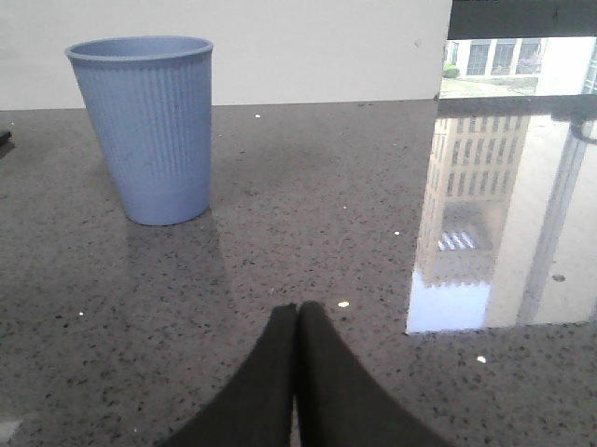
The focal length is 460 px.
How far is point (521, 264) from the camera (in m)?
0.260
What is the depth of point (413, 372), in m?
0.191
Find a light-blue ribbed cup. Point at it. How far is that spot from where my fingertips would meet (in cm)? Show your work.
Where the fingertips would meet: pixel (304, 337), depth ~ 11.7 cm
Light-blue ribbed cup: pixel (145, 84), depth ~ 24.3 cm
Forward = object depth - fingertip depth = 24.3 - 11.7 = 12.6 cm
Right of the fingertips ~ -8.3 cm
Down from the fingertips ~ -10.1 cm
Straight-line distance = sqrt(forward**2 + right**2 + down**2) = sqrt(12.6**2 + (-8.3)**2 + (-10.1)**2) = 18.2 cm
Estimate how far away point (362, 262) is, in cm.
26.2
